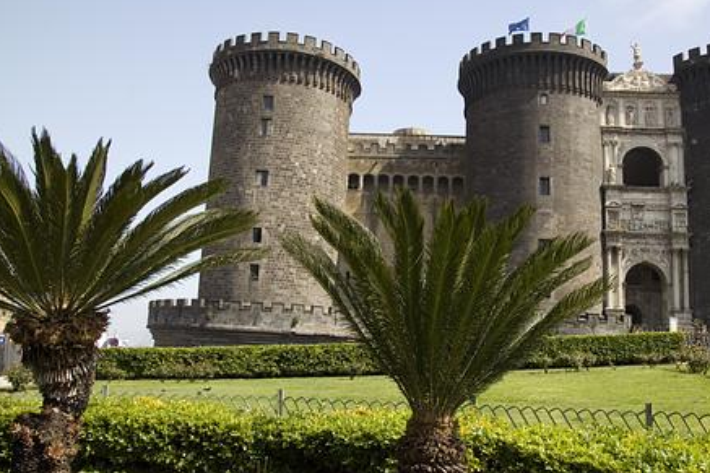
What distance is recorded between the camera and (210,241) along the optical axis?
9604 mm

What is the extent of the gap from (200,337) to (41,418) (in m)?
24.2

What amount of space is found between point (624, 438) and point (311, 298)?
2602 centimetres

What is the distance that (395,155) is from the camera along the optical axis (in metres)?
41.1

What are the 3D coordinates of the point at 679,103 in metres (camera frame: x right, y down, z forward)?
(16.49, -6.77, 38.10)

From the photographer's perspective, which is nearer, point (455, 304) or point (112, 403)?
point (455, 304)

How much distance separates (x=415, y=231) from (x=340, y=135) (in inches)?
1254

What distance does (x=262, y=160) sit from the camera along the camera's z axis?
119ft

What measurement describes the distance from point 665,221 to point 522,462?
3017 cm

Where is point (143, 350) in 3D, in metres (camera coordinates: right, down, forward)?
(-7.01, 3.79, 25.86)

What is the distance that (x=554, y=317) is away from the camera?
8040 millimetres

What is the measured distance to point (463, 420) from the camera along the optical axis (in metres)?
10.6

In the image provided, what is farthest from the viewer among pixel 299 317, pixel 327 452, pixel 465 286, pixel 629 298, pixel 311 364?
pixel 629 298

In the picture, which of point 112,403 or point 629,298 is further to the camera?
point 629,298

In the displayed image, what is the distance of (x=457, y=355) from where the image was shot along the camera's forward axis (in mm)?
7626

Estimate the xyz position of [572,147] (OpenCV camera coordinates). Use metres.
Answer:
(10.40, -4.27, 36.13)

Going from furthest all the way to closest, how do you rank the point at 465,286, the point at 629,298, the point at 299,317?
the point at 629,298 → the point at 299,317 → the point at 465,286

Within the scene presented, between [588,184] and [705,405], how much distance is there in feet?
75.4

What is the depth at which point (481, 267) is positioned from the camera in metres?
7.41

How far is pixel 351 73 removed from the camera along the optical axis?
39.1 meters

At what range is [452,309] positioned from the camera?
24.8 ft

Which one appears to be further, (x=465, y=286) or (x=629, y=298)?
(x=629, y=298)

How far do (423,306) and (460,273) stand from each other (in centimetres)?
52
